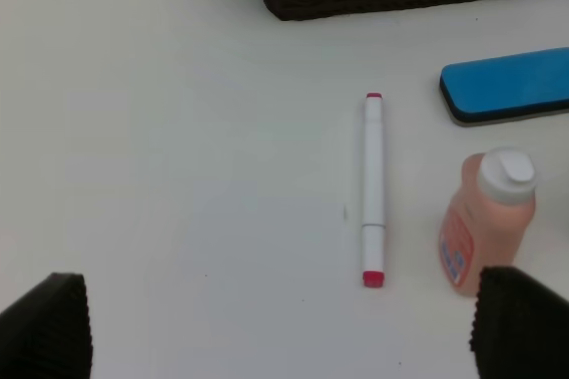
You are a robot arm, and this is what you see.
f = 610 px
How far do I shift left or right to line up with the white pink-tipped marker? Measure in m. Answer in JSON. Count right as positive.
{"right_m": 0.073}
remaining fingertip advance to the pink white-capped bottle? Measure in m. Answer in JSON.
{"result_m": 0.163}
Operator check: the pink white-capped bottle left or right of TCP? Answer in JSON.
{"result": "right"}
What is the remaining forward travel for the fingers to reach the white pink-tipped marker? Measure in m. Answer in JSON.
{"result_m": 0.261}
